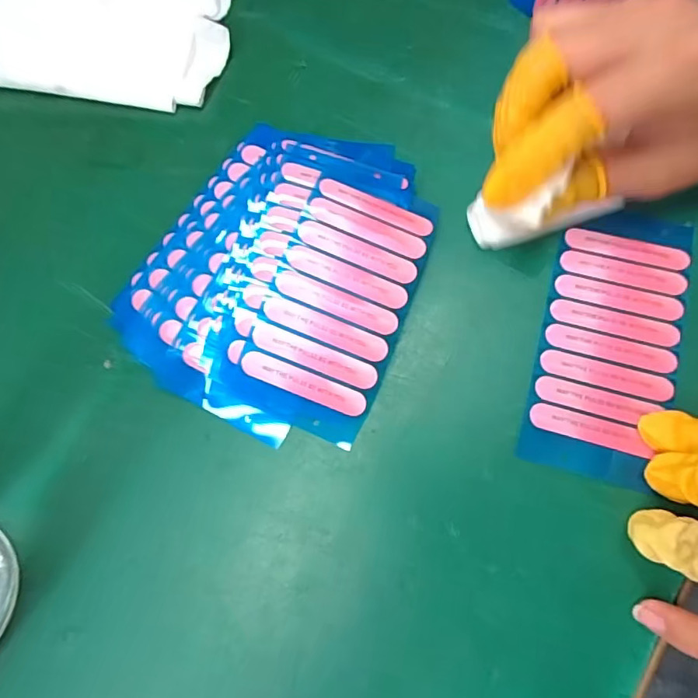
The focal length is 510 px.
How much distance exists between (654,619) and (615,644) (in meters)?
0.017

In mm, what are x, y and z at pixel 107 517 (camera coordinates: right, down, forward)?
(-97, 68, 205)

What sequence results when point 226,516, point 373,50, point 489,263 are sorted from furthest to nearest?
1. point 373,50
2. point 489,263
3. point 226,516

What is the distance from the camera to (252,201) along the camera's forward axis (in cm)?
22.8

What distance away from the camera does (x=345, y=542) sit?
0.196 meters

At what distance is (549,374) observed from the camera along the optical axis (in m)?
0.210

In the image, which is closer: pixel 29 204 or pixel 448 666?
pixel 448 666

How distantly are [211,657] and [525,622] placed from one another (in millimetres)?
115

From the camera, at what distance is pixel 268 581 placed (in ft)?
0.635

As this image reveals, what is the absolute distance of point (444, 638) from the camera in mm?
182

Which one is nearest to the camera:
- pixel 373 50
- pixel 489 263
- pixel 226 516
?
pixel 226 516

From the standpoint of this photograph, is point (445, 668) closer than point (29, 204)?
Yes

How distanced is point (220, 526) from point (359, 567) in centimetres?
5.7

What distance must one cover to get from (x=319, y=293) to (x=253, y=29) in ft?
0.565

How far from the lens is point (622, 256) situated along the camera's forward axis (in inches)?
8.81

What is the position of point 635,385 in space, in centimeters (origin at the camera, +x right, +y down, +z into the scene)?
(11.6, 1.5, 20.7)

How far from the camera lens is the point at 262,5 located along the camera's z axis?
283 millimetres

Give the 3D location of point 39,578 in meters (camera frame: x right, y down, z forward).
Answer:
(-0.121, 0.090, 0.200)

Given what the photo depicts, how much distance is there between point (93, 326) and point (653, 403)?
0.788 feet

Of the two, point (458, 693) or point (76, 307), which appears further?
point (76, 307)

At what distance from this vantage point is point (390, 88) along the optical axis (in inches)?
10.32

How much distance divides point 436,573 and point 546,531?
44mm

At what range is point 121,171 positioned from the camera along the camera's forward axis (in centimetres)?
25.4
